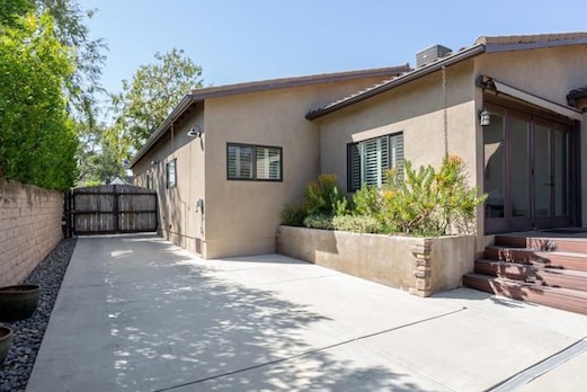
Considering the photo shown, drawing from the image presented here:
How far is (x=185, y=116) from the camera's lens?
435 inches

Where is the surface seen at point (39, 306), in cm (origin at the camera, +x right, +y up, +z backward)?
(-366, -161, -515)

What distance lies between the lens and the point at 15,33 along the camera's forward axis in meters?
5.39

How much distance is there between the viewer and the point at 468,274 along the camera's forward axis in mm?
6248

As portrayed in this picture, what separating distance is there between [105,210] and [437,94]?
45.5ft

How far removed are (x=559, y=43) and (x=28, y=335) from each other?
1035 centimetres

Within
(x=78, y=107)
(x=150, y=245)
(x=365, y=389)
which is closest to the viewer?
(x=365, y=389)

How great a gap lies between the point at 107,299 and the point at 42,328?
127 centimetres

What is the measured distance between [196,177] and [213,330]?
21.3ft

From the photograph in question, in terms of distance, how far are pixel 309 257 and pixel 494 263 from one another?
4.09m

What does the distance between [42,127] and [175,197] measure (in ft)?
21.2

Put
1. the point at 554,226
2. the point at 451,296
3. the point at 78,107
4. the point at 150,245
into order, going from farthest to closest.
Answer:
the point at 78,107 > the point at 150,245 > the point at 554,226 > the point at 451,296

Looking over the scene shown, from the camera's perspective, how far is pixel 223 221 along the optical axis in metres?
9.43

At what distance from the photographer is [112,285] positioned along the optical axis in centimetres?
645

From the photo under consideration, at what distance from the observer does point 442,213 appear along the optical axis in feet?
22.1

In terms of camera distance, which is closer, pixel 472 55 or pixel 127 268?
pixel 472 55

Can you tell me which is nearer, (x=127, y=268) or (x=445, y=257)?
(x=445, y=257)

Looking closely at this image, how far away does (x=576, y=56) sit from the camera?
28.5 feet

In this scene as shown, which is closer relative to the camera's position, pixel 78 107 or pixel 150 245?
pixel 150 245

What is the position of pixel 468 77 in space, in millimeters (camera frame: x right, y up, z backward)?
(3236, 2194, -6638)

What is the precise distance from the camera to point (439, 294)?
5749 mm

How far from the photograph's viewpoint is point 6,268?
5.40m

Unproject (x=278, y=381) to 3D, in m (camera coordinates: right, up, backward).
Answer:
(-0.12, -1.56, -2.95)
